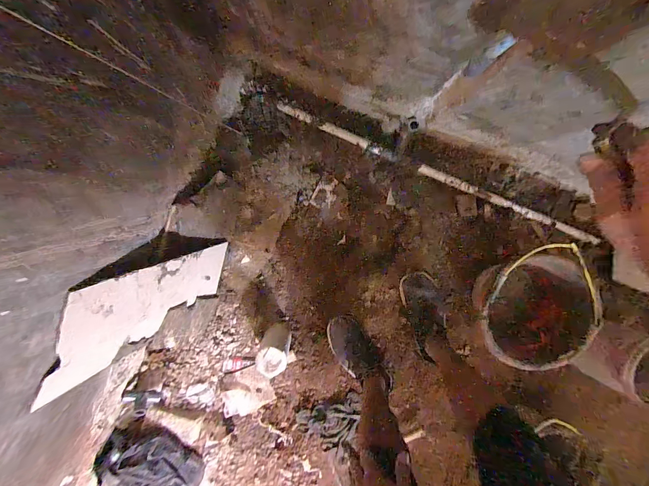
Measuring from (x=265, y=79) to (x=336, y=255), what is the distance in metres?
0.62

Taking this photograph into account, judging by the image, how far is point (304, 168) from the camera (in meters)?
1.07

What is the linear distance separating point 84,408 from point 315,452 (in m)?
0.70

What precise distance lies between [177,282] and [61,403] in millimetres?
306

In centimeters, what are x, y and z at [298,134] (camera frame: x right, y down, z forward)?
(-8.3, -35.7, 102.5)

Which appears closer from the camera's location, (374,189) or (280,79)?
(280,79)

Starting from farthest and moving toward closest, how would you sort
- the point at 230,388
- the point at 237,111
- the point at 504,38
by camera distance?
the point at 230,388 → the point at 237,111 → the point at 504,38

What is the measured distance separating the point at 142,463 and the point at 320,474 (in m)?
0.56

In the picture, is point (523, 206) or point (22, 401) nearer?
point (22, 401)

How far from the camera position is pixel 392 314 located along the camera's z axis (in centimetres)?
100.1

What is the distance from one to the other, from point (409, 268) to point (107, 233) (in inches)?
31.50

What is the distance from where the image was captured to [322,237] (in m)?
1.15

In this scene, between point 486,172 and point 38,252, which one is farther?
point 486,172

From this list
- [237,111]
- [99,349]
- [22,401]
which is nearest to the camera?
[22,401]

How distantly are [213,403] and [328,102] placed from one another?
1.02 meters

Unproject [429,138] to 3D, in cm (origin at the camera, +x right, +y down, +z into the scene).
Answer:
(32.5, -32.3, 95.7)

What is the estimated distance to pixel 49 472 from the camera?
0.67m

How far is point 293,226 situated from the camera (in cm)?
111.3

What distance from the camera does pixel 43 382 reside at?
1.722ft

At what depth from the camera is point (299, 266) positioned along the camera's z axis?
3.685 feet

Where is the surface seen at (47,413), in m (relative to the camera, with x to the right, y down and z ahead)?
(-0.495, 0.305, 0.558)

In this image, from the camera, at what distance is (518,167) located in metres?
0.98

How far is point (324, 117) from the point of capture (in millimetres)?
1003
